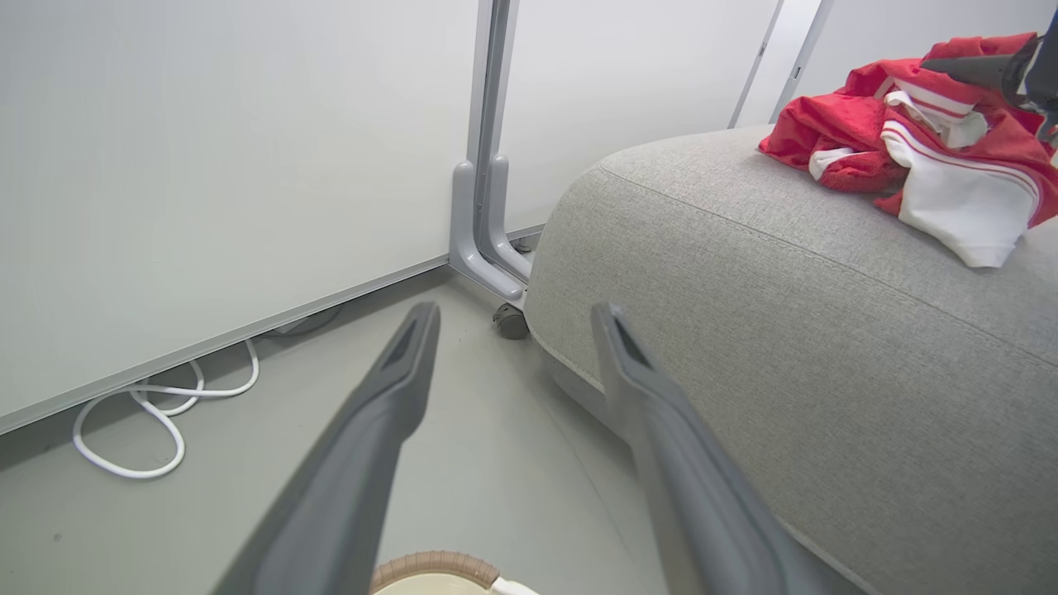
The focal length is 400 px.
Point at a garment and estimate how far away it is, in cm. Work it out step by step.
Position in the image: (912, 135)
Opposite edges: (890, 212), (961, 83)
Size in pixels = sqrt((961 - 890)**2 + (212 - 83)**2) = 147 px
Physical size ~ 10.9 cm
Depth = focal length * physical size / size in pixels = 400 * 10.9 / 147 = 29.7 cm
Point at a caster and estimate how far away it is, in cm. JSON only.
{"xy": [508, 319], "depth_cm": 65.9}
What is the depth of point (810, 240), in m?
0.30
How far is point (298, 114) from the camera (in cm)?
42.6
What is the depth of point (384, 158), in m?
0.53
